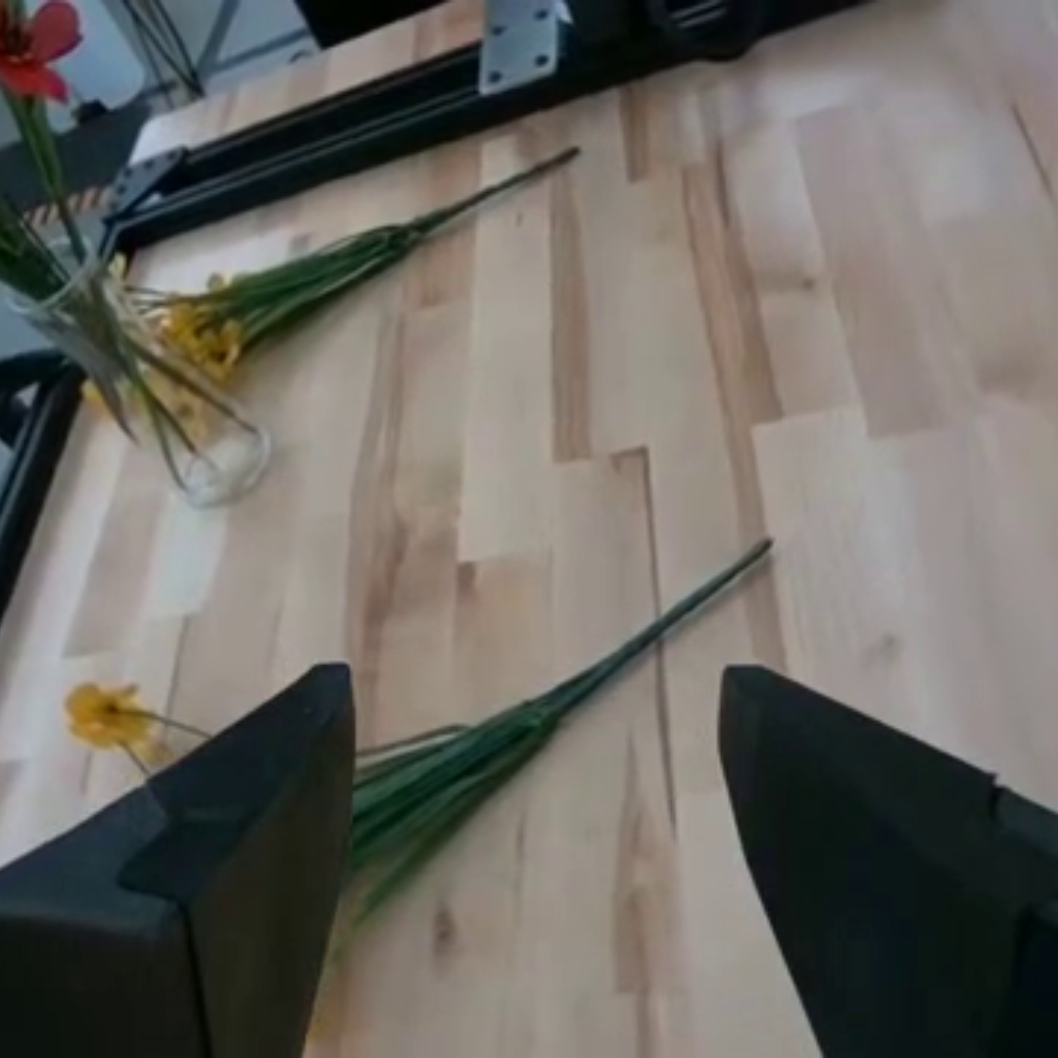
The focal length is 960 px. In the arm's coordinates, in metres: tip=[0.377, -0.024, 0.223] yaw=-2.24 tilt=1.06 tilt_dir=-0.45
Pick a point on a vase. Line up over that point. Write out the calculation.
Vase: at (183, 415)
Going straight down, the gripper lands at: (778, 1054)
Gap right in the picture ≈ -0.229 m
Gap up in the picture ≈ 0.299 m
Picture right, in the arm's axes = (cos(yaw), sin(yaw)) = (cos(-2.24), sin(-2.24)) = (-0.620, -0.784)
Picture up, in the arm's axes = (-sin(yaw), cos(yaw)) = (0.784, -0.620)
Move = gap right * picture right + gap up * picture up = -0.229 * (-0.620, -0.784) + 0.299 * (0.784, -0.620) = (0.376, -0.006) m
New position = tip + move = (0.377, -0.024) + (0.376, -0.006) = (0.753, -0.030) m
Length of the move = sqrt(0.376^2 + (-0.006)^2) = 0.376 m
Lined up to begin with (within 0.02 m)? 0.376 >= 0.02, so no
